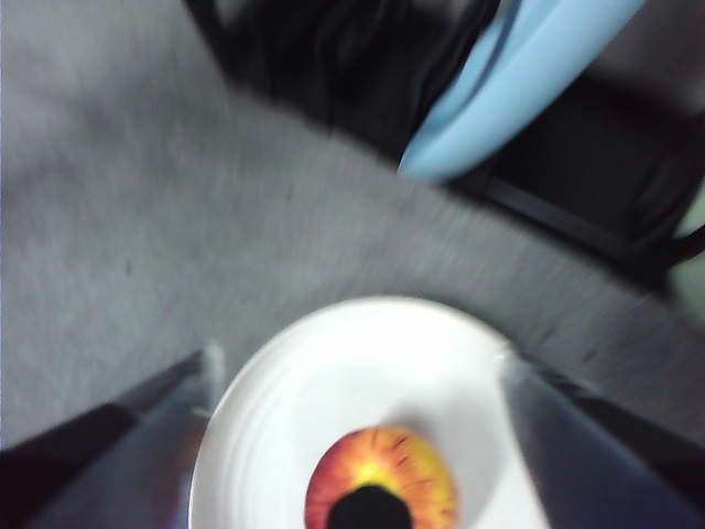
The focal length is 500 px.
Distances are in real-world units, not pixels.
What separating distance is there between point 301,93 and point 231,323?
0.16 metres

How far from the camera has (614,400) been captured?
0.890 feet

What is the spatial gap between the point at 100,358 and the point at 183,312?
59 millimetres

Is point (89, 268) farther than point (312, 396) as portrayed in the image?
Yes

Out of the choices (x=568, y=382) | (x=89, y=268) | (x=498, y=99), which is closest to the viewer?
(x=568, y=382)

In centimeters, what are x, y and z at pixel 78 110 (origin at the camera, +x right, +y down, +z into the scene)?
(-22.6, -12.2, 39.9)

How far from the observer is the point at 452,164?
0.22 metres

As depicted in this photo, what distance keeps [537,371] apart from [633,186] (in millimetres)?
241

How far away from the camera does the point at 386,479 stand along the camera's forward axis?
212mm

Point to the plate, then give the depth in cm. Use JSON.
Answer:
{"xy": [288, 419], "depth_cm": 28.6}

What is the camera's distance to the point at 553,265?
0.30m

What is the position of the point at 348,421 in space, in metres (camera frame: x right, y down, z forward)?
(-0.007, 0.091, 0.284)

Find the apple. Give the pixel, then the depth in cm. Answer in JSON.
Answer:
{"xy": [380, 479], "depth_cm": 21.2}

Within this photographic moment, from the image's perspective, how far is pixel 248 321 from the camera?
316 mm

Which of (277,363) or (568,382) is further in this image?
(277,363)

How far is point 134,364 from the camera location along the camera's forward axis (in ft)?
1.04

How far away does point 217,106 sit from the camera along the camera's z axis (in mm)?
381

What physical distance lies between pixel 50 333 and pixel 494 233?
0.30m

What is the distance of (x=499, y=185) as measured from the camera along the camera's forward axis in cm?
30.7
